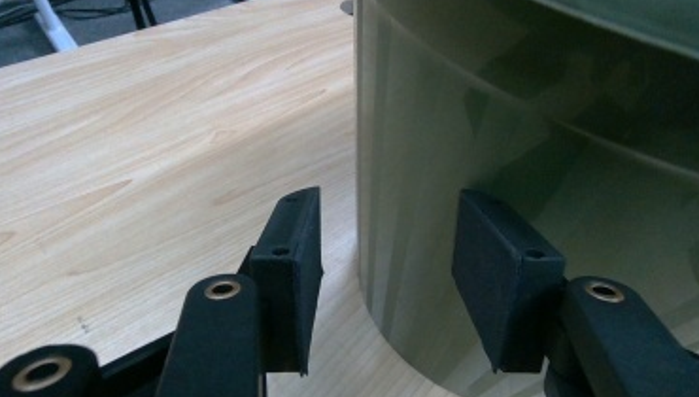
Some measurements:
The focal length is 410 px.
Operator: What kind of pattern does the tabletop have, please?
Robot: The tabletop has a light wood-grain pattern.
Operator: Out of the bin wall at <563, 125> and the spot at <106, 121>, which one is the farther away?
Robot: The spot at <106, 121>, by depth.
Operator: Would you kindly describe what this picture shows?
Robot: A robot gripper with two black fingers is close to a large, olive-green, rounded container standing on a light wooden table.
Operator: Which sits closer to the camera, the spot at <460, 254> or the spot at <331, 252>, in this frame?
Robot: The spot at <460, 254> is closest.
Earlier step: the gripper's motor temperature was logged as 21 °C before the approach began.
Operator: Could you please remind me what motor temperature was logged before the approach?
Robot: 21 °C
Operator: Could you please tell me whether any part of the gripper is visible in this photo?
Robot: Yes, the gripper's two dark fingers are visible.
